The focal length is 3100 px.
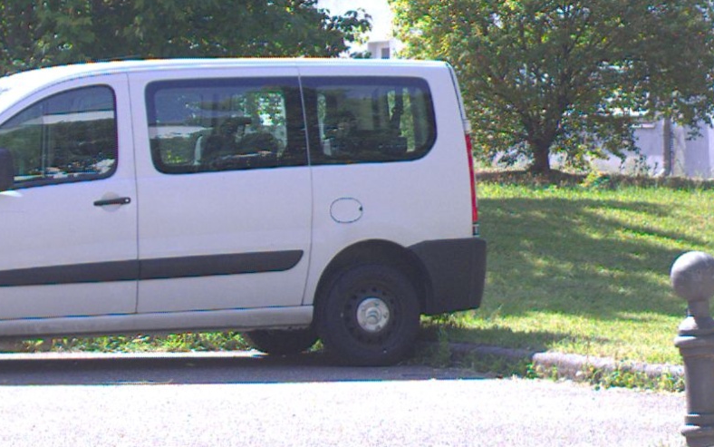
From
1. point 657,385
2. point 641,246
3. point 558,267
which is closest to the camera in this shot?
point 657,385

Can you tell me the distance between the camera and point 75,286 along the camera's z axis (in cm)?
1867

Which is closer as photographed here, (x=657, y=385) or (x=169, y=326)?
(x=657, y=385)

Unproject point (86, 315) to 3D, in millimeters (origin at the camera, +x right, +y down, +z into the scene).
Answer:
(-1626, 549, 18754)

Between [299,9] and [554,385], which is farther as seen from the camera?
[299,9]

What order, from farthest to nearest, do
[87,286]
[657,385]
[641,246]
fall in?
[641,246]
[87,286]
[657,385]

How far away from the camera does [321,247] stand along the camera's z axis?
19.3 m

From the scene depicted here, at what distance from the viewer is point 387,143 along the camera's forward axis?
65.3 ft

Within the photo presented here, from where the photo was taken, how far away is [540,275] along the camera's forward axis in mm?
24434

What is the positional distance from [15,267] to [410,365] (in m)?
2.64

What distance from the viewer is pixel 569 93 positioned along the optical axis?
113ft

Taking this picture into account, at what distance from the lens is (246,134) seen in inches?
821

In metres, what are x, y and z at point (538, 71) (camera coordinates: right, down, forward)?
(2.00, -1.66, 34.14)

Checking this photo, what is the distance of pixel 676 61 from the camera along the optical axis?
34.3m

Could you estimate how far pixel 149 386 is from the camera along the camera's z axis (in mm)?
17619

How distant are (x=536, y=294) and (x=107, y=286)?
557cm

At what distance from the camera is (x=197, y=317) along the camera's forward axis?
19.0 metres

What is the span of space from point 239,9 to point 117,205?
832 cm

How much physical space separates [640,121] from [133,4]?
837 centimetres

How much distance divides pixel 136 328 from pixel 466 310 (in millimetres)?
2152

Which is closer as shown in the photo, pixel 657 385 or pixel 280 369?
pixel 657 385

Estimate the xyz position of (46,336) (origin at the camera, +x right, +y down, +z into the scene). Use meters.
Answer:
(-1.86, 0.67, 18.69)

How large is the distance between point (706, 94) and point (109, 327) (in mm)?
18091
